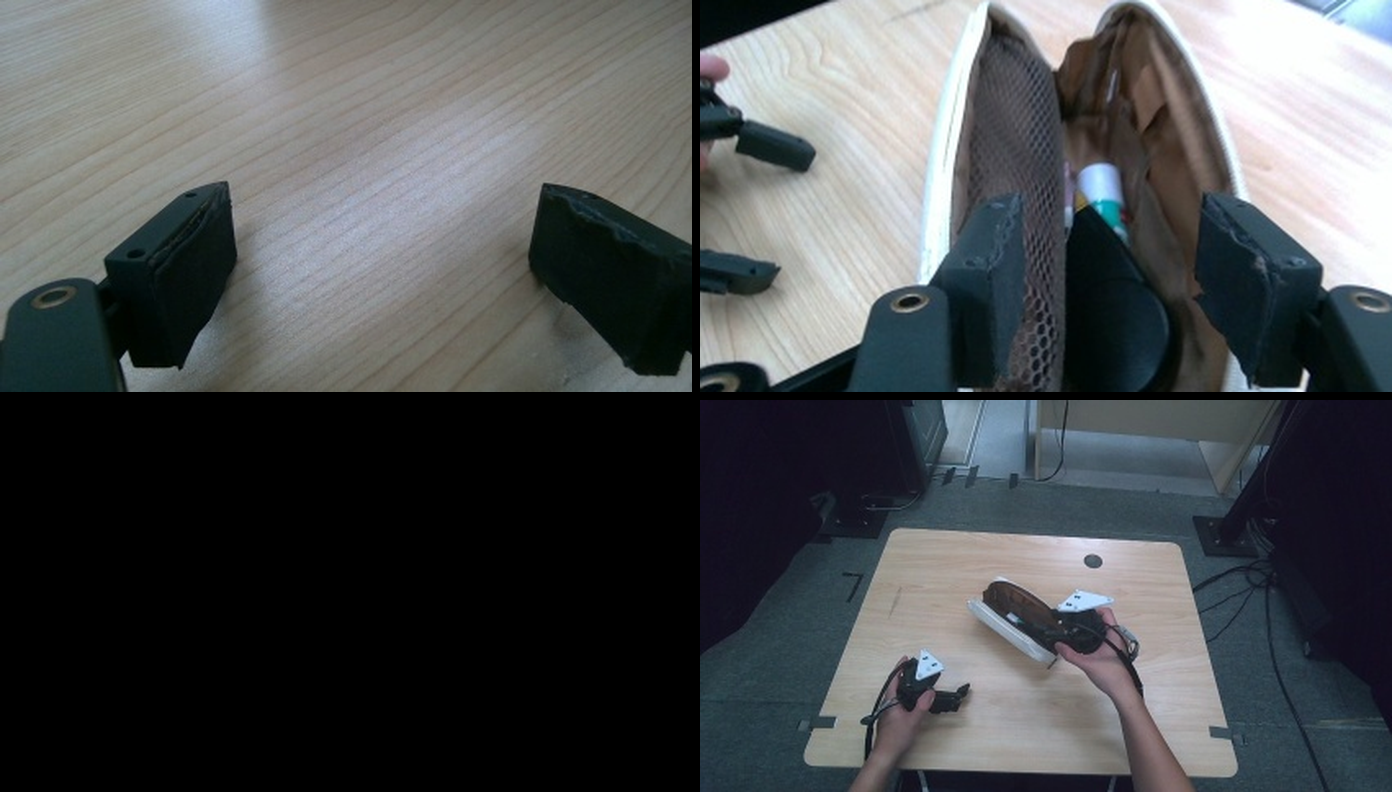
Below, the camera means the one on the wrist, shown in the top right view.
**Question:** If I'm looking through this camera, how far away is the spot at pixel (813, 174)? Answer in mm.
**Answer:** It's about 293mm away.

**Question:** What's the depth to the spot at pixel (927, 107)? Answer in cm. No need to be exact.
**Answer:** The camera is 32cm from the spot at pixel (927, 107).

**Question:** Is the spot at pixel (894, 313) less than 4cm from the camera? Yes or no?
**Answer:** no

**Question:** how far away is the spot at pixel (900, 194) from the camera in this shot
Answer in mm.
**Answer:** It's 276mm away.

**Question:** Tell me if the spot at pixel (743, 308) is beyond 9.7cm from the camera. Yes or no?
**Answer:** yes

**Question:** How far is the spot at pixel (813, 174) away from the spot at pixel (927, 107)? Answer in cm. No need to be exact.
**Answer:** ~9cm

